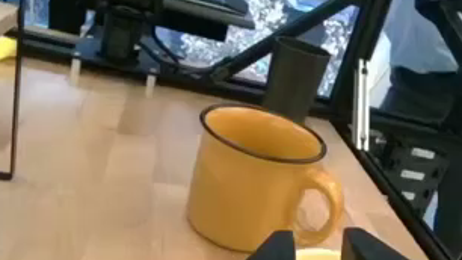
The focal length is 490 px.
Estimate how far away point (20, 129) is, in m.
0.517
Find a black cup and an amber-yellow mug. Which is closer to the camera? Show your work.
Black cup: at (301, 59), depth ≈ 64.2 cm
Amber-yellow mug: at (249, 203), depth ≈ 40.4 cm
Comparison: 40.4 < 64.2
Closer: amber-yellow mug
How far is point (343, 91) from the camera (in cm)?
80.4
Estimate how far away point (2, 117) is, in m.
0.529
